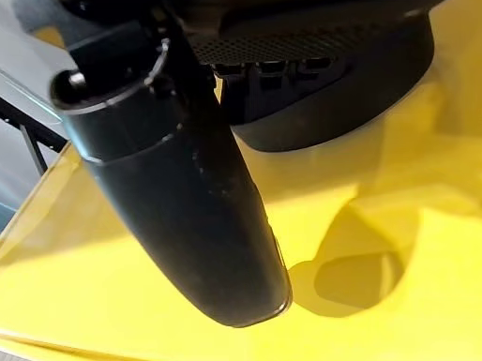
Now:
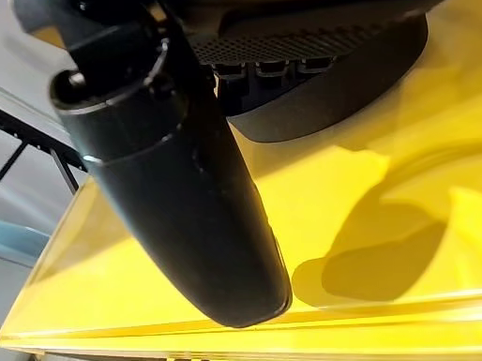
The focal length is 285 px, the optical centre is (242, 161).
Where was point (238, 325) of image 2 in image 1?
on the gripper
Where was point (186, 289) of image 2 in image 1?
on the gripper
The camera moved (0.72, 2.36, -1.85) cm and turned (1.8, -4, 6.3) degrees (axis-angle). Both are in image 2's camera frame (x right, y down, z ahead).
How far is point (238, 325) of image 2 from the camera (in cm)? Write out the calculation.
Match in image 1: it moves with the camera, so can't triangulate
Depth by eye ≈ 9.0 cm
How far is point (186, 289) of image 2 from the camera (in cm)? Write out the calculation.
Match in image 1: it moves with the camera, so can't triangulate
Depth by eye ≈ 8.0 cm
